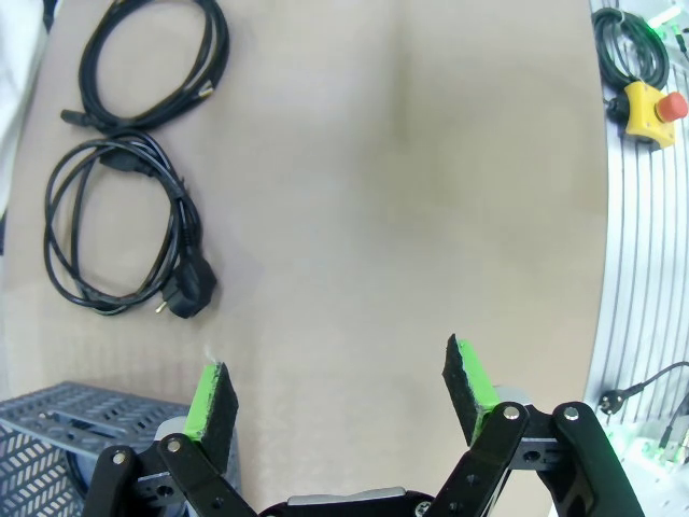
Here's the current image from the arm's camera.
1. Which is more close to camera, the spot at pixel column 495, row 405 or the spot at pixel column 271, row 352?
Comparing the spot at pixel column 495, row 405 with the spot at pixel column 271, row 352, the nearer to the camera is the spot at pixel column 495, row 405.
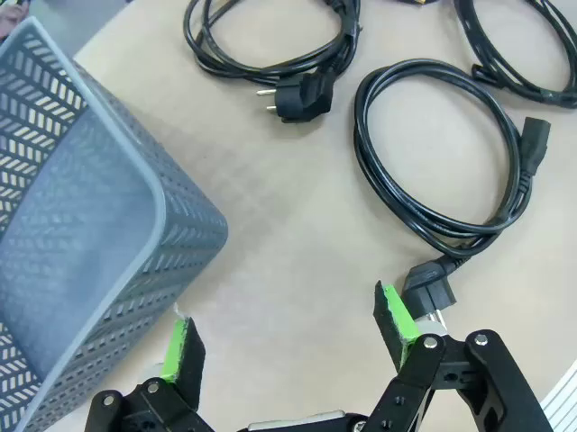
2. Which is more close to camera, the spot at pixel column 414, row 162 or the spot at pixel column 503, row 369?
Comparing the spot at pixel column 414, row 162 with the spot at pixel column 503, row 369, the nearer to the camera is the spot at pixel column 503, row 369.
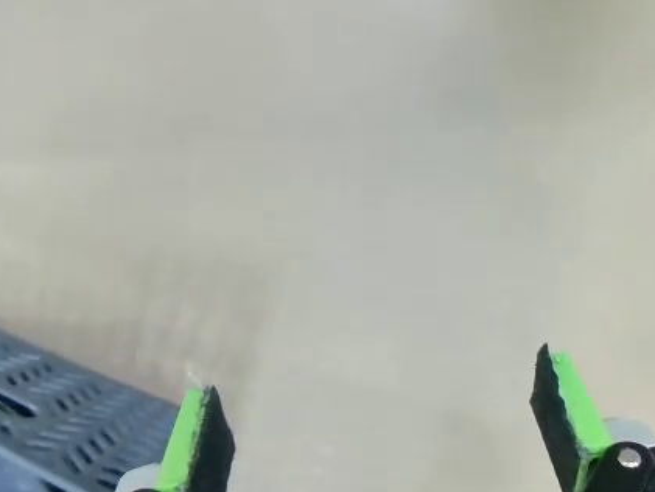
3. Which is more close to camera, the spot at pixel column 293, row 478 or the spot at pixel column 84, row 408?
Comparing the spot at pixel column 293, row 478 with the spot at pixel column 84, row 408, the nearer to the camera is the spot at pixel column 84, row 408.
